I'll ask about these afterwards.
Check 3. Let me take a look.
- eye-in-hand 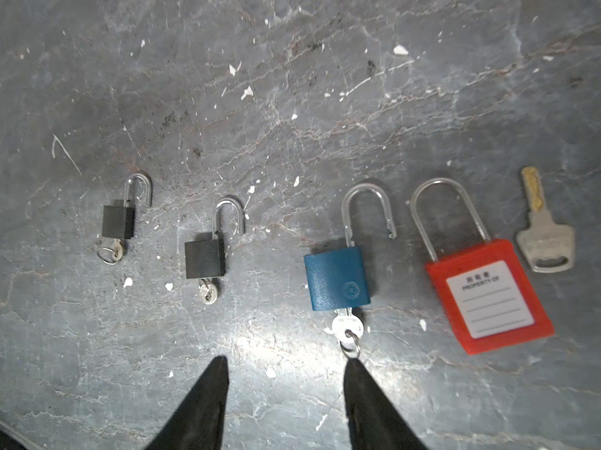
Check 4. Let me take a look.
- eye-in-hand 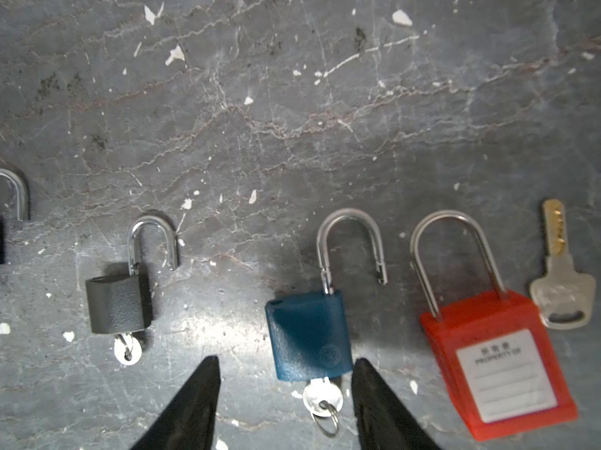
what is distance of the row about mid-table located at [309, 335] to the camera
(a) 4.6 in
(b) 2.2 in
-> (a) 4.6 in
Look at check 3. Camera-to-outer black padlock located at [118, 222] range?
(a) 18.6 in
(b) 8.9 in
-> (b) 8.9 in
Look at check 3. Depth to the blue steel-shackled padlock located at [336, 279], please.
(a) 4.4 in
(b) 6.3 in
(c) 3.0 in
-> (b) 6.3 in
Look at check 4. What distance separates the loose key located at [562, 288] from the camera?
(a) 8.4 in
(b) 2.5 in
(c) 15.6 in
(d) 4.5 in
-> (d) 4.5 in
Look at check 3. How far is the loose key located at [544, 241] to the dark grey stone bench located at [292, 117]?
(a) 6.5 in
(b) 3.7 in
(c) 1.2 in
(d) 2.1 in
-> (a) 6.5 in
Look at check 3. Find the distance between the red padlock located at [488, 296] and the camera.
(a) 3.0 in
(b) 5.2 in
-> (b) 5.2 in
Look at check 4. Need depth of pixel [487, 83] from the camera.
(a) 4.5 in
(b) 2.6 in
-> (a) 4.5 in
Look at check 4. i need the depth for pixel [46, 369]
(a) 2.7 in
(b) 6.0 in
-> (b) 6.0 in
